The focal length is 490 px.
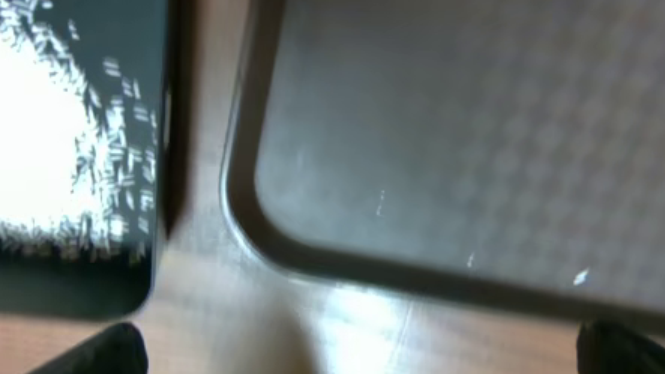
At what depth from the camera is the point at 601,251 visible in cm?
25.5

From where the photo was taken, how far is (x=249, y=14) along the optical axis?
0.220m

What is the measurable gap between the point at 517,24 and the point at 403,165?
0.085 m

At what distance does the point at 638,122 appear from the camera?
0.764ft

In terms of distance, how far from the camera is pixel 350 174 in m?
0.242

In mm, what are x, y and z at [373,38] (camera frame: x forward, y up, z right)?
(221, 68, 19)

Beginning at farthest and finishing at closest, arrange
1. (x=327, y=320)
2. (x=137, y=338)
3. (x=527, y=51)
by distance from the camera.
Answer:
1. (x=327, y=320)
2. (x=527, y=51)
3. (x=137, y=338)

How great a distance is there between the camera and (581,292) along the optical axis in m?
0.263

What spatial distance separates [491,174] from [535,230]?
40 millimetres

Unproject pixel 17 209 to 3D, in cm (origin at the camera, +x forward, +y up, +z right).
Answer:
(24.6, -1.1, -15.3)

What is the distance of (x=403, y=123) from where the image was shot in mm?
234

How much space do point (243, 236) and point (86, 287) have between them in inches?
3.07

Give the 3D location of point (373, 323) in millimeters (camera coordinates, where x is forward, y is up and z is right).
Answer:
(273, -76, 23)

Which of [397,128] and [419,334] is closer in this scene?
[397,128]

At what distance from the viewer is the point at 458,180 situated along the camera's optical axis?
243 mm

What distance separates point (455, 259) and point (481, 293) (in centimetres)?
2.5

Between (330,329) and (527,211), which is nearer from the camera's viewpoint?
(527,211)

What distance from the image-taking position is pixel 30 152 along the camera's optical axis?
237mm

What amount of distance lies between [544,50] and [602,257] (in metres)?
0.118

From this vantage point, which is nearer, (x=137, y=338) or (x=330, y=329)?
(x=137, y=338)

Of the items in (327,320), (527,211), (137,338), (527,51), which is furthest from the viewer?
(327,320)

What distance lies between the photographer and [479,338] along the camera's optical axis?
27.6cm
